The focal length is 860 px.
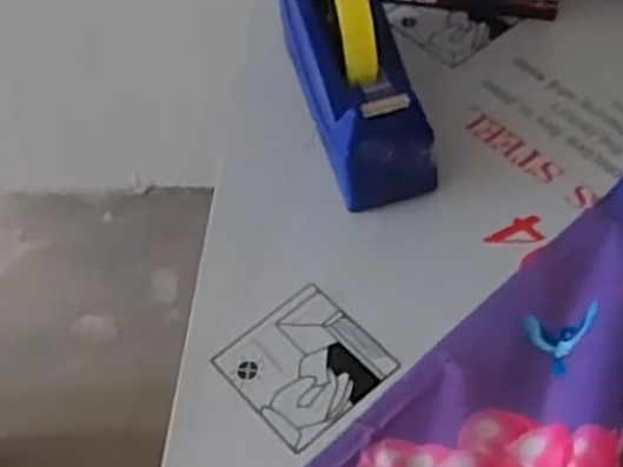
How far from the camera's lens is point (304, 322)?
59.7 cm

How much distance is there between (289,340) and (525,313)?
0.16 metres

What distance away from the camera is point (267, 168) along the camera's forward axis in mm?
677

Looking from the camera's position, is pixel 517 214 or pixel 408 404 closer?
pixel 408 404

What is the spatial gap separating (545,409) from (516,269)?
0.363 ft

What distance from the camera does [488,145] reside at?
0.67 meters

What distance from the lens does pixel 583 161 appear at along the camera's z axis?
65.3cm

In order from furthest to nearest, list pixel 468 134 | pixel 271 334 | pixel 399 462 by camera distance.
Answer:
pixel 468 134 → pixel 271 334 → pixel 399 462

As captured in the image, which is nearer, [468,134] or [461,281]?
[461,281]

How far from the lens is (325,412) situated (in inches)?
21.79

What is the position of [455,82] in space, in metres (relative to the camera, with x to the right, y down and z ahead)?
(0.121, -0.126, 0.713)

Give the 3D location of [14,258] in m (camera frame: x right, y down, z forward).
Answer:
(-0.416, 0.036, 1.252)

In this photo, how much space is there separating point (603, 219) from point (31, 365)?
2.598 ft

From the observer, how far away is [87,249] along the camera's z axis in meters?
1.25

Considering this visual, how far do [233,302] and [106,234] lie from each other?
688mm

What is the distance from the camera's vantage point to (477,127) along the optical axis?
68.5 cm

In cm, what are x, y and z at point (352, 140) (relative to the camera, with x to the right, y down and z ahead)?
(2.9, -6.3, 58.7)

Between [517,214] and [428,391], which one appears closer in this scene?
[428,391]

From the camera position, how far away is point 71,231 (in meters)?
1.26

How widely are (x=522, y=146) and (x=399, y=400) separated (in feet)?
0.79

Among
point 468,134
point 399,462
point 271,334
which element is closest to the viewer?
point 399,462

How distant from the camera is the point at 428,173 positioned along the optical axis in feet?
2.06

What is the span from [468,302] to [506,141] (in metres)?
0.16
